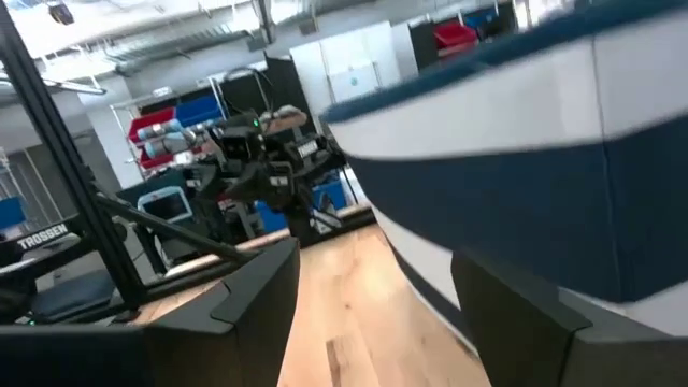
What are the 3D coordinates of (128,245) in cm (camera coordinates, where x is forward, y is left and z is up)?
(68.8, 43.1, -9.6)

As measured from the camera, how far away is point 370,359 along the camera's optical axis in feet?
1.189

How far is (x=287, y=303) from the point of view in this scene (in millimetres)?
90

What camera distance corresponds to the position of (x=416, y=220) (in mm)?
241

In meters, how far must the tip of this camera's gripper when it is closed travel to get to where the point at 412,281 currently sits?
0.319

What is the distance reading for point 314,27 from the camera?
4.665m

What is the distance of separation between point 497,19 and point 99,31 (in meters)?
4.643

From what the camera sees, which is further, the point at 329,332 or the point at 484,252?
the point at 329,332

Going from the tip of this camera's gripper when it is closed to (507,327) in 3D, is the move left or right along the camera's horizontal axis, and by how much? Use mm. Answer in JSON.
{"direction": "right", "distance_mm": 26}

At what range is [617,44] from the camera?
96 millimetres

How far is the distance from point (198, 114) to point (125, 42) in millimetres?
1826

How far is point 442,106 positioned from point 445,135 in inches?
0.56

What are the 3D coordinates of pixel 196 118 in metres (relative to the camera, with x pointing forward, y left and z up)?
(3.527, 1.516, 0.795)

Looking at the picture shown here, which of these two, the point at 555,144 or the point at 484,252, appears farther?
the point at 484,252

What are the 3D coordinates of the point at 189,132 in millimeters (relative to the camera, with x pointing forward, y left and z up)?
(2650, 1188, 491)

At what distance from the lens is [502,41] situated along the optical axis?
0.116 m

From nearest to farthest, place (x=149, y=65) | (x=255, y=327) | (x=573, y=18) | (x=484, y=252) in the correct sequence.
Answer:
(x=255, y=327) → (x=573, y=18) → (x=484, y=252) → (x=149, y=65)

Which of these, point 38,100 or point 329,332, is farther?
point 38,100

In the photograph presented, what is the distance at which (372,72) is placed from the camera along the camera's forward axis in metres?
4.850

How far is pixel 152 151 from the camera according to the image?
238.2cm

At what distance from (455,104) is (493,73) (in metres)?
0.023

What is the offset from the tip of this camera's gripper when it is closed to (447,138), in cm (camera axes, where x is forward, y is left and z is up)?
(4.9, -3.6, 4.5)

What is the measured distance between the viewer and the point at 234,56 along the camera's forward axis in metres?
4.703

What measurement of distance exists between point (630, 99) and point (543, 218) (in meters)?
0.051

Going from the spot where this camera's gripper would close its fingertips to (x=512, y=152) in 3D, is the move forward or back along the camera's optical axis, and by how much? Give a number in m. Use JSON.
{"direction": "forward", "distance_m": 0.023}

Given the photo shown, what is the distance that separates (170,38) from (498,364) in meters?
5.199

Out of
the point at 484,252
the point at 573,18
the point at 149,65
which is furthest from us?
the point at 149,65
